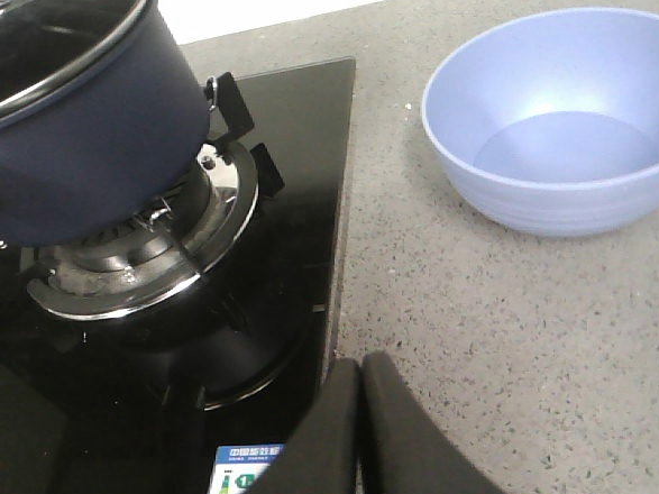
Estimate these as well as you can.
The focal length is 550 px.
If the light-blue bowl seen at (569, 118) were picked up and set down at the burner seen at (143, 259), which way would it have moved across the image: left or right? left
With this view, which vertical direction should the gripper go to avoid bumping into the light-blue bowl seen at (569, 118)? down
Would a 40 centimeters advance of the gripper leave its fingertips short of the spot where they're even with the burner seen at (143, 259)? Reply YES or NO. NO
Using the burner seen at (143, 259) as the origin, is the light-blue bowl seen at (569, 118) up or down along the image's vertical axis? up
